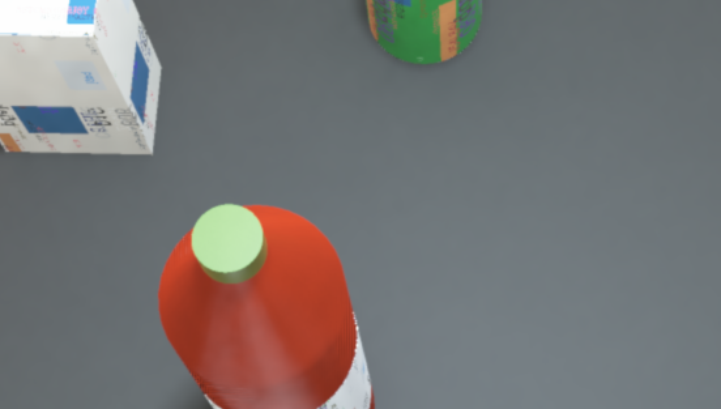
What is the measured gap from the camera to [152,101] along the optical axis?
3.305ft

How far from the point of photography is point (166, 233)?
0.99 m

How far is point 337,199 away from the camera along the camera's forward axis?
0.99 metres

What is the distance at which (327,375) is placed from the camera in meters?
0.75

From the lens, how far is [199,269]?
681mm

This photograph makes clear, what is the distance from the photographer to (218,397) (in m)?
0.76

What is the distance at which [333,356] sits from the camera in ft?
2.43

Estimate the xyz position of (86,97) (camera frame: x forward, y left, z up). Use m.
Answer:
(0.931, 0.162, 0.063)

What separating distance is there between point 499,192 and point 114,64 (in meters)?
0.25

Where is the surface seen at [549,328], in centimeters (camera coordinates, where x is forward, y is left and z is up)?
(95.4, -11.5, -7.5)

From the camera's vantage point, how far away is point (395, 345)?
0.96 metres

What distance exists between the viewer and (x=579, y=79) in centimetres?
101.1

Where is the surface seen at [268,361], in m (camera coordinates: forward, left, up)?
(0.705, 0.041, -0.070)
